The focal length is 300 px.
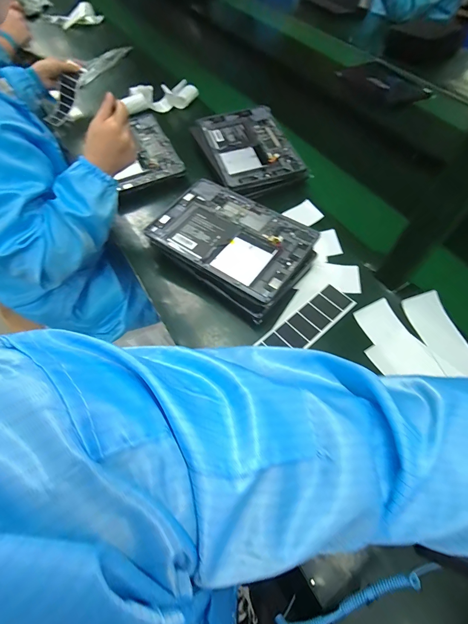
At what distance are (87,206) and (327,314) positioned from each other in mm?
430

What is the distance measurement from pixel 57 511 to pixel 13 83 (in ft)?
3.410

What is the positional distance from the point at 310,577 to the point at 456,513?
0.250 m

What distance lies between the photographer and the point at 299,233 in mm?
507

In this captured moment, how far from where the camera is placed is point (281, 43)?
166.4 cm

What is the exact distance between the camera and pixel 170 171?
64.9 cm

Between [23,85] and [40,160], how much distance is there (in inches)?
18.30

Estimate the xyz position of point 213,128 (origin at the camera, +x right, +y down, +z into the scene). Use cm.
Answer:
(-4.8, -42.4, 69.7)

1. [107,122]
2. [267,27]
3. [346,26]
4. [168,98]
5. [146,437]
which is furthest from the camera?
[267,27]

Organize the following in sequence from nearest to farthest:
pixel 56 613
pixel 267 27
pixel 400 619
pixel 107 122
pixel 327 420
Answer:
1. pixel 56 613
2. pixel 327 420
3. pixel 400 619
4. pixel 107 122
5. pixel 267 27

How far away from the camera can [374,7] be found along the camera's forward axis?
55.65 inches

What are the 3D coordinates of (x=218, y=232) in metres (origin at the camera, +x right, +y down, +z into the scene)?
(-0.026, -0.134, 0.512)

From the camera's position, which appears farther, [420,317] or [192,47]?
[192,47]

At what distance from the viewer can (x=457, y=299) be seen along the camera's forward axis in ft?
1.900

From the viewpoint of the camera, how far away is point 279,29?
161.7 centimetres

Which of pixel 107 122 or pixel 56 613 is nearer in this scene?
pixel 56 613

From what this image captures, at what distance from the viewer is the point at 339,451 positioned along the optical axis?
0.148m

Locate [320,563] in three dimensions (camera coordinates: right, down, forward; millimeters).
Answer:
(96, 281, 336)

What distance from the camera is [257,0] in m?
1.490

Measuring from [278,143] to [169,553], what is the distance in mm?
714

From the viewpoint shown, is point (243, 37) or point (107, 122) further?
point (243, 37)

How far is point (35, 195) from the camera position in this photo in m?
0.485

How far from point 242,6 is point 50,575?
2.147 meters
